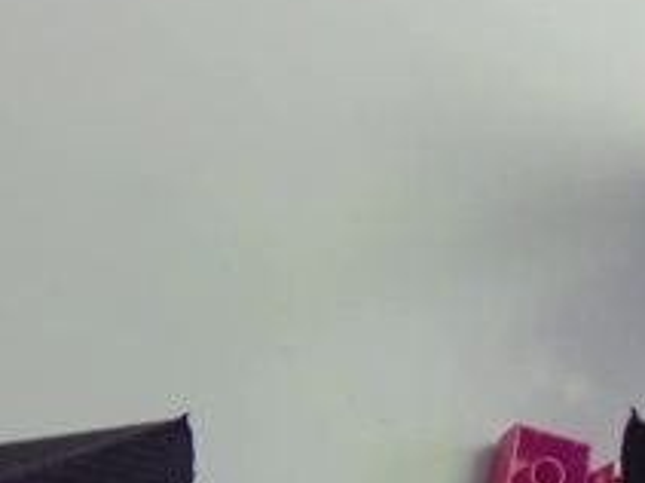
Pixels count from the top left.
Q: Which has the lower depth value, pixel 594,19 or pixel 16,359?
A: Pixel 16,359.
Q: I'd like to know the distance between pixel 16,359 and pixel 536,16.
A: 33.9 cm.
Q: what is distance of pixel 536,16 to the camera
A: 39.3 cm.
Q: distance from camera to pixel 224,255?
A: 28.1 cm.
Q: camera to pixel 209,239 distance pls
A: 28.4 cm.
